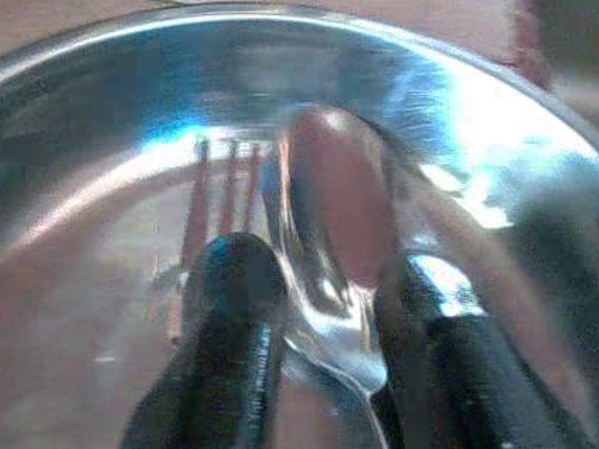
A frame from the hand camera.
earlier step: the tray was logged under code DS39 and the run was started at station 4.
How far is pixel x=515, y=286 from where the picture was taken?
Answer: About 5.6 inches from the camera.
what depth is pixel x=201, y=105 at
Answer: Somewhere near 6.0 inches.
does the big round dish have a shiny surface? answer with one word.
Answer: yes
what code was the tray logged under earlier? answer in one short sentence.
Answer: the tray was logged under code DS39.
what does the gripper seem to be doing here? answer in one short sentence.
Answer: it seems to be picking up or placing a spoon in a metal dish.
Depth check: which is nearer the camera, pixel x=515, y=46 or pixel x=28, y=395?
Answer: Pixel x=28, y=395, it seems.
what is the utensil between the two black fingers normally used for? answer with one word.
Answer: eating
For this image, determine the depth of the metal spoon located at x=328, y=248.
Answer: About 4.9 inches.
